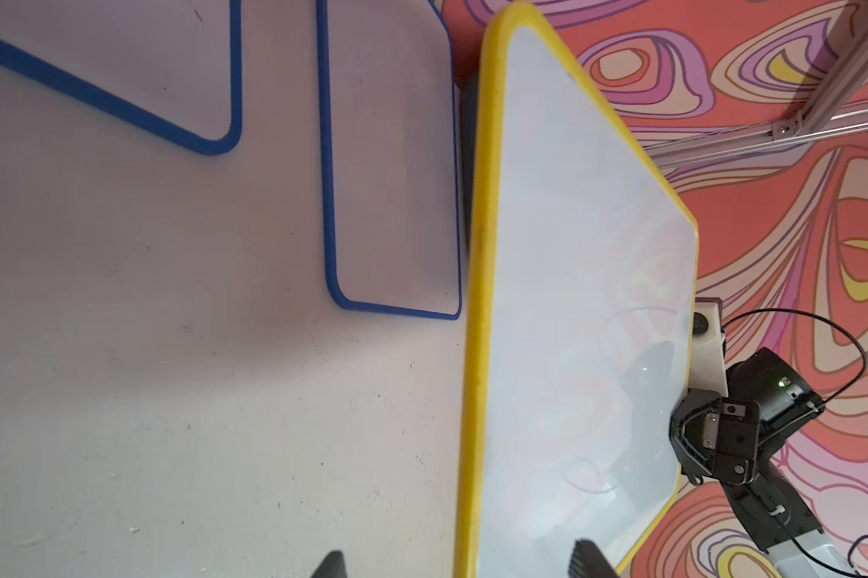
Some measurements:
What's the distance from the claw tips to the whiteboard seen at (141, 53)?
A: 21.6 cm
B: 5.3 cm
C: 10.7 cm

A

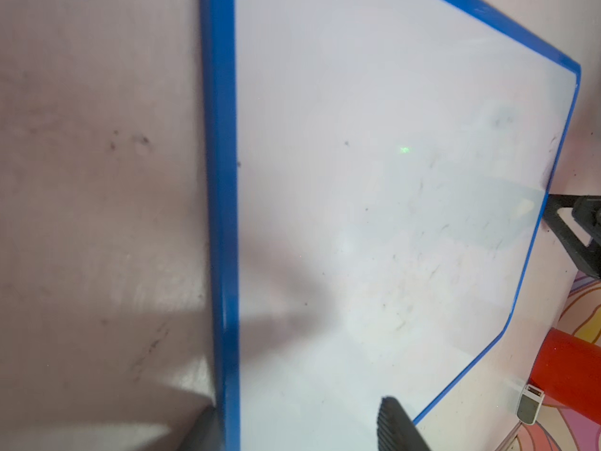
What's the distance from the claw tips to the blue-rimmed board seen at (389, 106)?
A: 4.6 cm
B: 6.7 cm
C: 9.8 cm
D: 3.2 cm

C

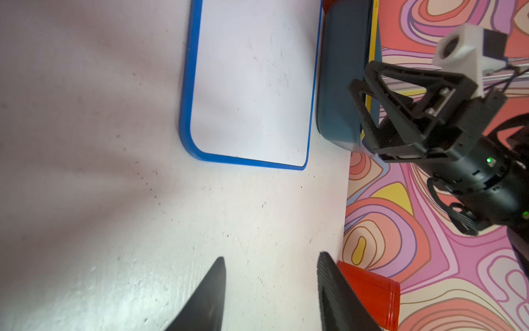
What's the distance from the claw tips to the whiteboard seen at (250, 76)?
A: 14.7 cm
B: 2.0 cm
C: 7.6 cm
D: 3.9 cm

A

